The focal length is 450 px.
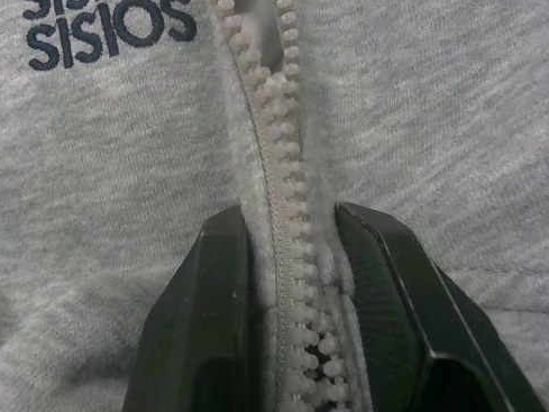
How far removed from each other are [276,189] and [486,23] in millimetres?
63

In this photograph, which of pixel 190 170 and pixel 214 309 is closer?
pixel 214 309

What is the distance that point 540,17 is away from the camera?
10.3 cm

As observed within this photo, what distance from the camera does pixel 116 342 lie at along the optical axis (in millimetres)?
80

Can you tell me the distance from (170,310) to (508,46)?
0.307 feet

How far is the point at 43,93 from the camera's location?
10.5 cm

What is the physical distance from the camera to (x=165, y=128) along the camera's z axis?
10.2cm

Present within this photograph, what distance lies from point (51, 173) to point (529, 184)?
4.20 inches

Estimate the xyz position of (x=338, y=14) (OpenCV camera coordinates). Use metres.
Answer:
(0.015, -0.046, 0.105)

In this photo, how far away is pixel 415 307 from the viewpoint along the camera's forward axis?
0.066m

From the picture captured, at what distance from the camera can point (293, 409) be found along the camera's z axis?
7.4 centimetres

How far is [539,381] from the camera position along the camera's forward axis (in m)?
0.078

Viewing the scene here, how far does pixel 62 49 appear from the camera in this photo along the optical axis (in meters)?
0.105

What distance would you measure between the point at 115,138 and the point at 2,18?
4.8cm

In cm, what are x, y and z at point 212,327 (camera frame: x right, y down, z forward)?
(-0.9, 1.7, 6.3)

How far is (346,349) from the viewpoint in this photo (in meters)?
0.082

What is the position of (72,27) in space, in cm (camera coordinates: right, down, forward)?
(-5.1, -4.5, 10.6)

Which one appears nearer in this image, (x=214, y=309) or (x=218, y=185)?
(x=214, y=309)

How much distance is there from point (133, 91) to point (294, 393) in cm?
7.4

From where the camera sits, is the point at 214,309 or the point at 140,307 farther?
the point at 140,307

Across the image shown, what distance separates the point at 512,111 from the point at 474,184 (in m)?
0.019
